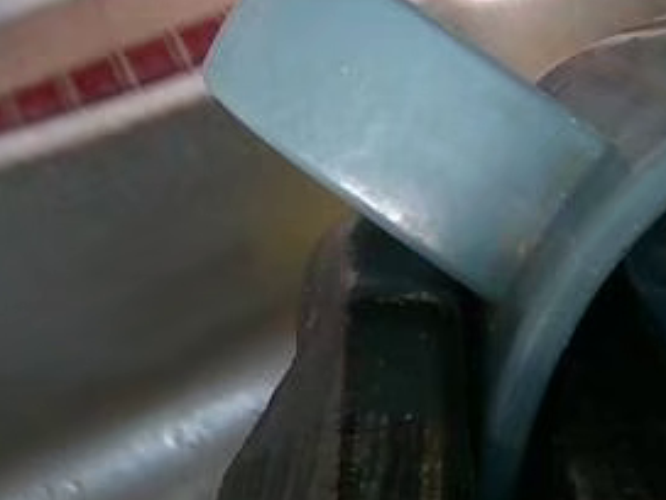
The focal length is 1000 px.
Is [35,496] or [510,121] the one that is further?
[35,496]

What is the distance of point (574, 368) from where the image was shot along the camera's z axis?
66 millimetres

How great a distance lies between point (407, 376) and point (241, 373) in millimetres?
339

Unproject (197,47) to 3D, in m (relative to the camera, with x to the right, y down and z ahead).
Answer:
(-0.046, -0.069, 0.333)

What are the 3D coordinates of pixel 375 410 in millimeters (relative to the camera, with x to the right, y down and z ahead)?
(3, 10, 62)

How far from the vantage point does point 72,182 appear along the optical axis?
12.87 inches

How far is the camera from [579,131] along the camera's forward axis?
0.07 metres

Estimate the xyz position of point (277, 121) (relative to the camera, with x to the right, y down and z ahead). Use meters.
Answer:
(-0.004, -0.010, 0.074)

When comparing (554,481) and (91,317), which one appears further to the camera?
(91,317)

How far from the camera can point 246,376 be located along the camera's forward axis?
0.40 m

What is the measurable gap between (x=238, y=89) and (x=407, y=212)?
0.053 ft

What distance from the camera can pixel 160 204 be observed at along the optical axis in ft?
1.13

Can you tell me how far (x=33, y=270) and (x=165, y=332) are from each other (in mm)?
58

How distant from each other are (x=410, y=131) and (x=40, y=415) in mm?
328

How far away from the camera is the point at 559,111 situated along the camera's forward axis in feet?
0.23

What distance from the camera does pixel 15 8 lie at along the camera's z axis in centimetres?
37.9

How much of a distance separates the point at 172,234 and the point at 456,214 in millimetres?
288

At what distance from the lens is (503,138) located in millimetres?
71

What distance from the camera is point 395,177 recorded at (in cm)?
7.3

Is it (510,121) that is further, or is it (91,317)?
(91,317)

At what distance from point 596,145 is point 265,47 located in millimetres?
26
